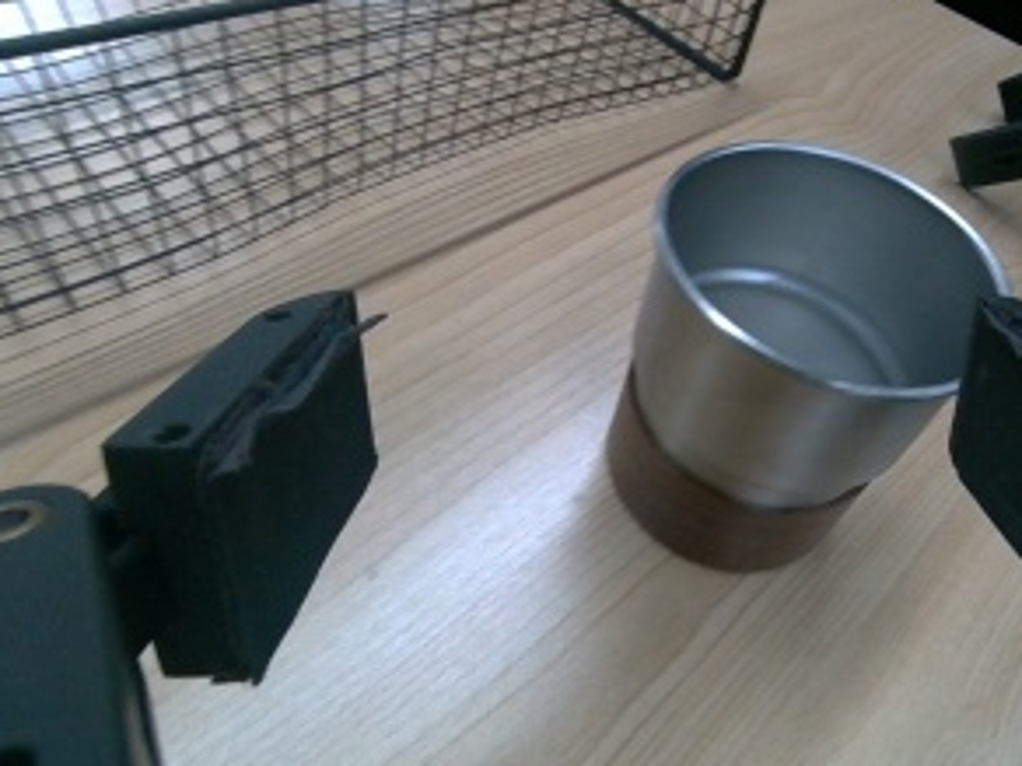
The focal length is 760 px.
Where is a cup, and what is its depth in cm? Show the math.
Position in the image: (824, 271)
Endpoints: (674, 551), (874, 166)
Span in pixels = √((874 − 674)² + (551 − 166)²) = 434 px
True span ≈ 11.0 cm
Distance = focal length × true span / span in pixels = 760 × 11.0 / 434 = 19.3 cm
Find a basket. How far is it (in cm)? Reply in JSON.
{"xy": [516, 29], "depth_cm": 36.5}
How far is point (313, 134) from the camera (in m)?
0.29
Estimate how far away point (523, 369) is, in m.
0.23
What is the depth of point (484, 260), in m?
0.26
